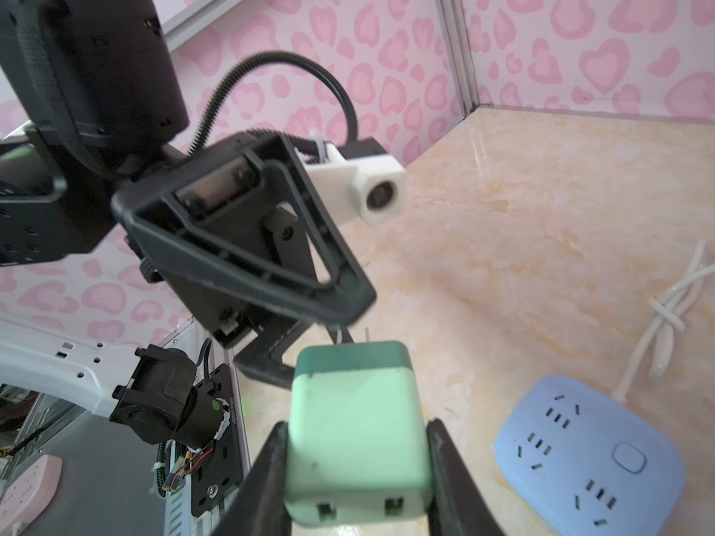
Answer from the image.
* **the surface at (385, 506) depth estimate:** 78 millimetres.
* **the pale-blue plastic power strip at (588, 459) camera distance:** 218 millimetres.
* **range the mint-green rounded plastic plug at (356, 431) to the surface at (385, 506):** 18 millimetres.
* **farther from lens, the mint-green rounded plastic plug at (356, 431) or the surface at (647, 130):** The surface at (647, 130).
